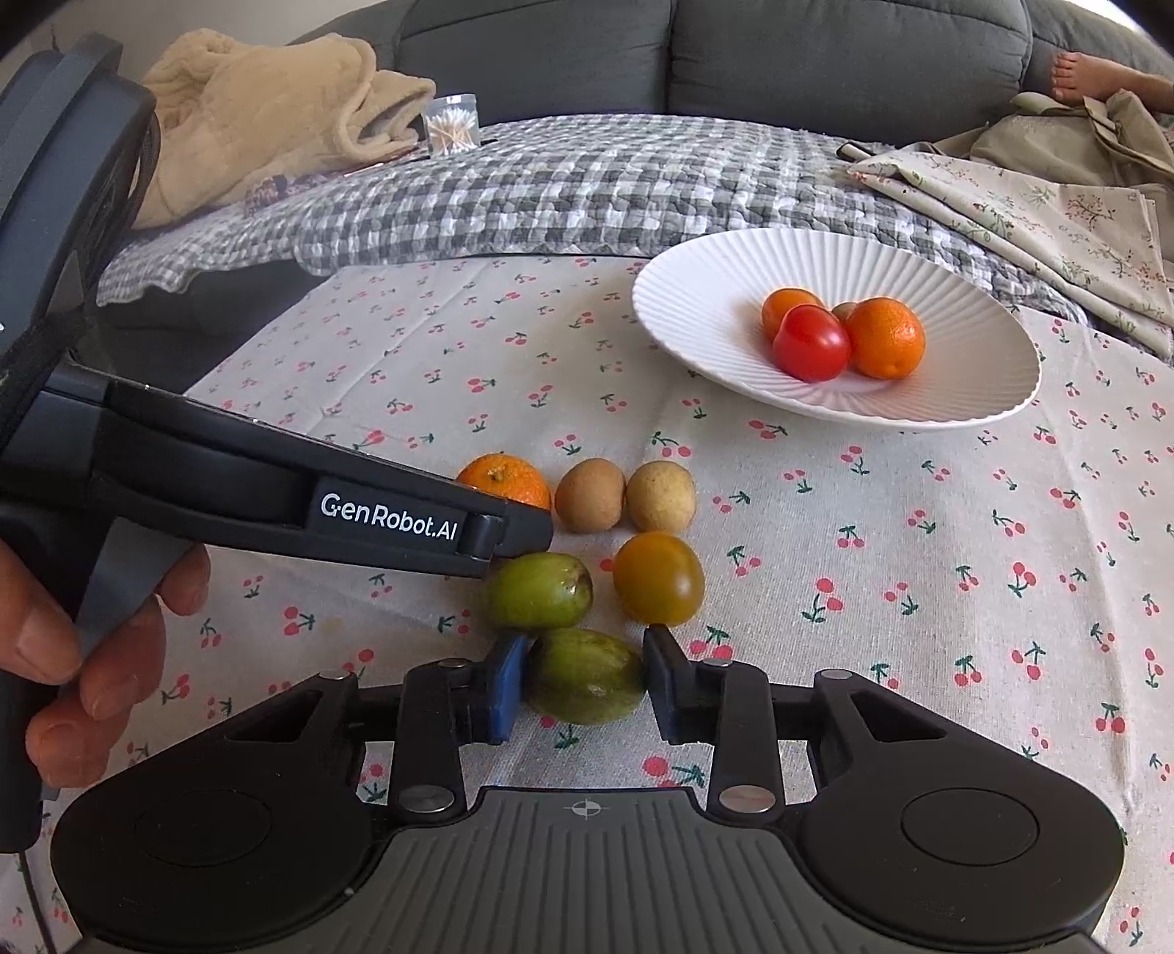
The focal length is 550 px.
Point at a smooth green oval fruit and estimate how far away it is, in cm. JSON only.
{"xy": [585, 676], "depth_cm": 12.3}
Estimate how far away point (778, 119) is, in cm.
64.1
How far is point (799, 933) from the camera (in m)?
0.04
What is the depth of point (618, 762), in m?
0.14
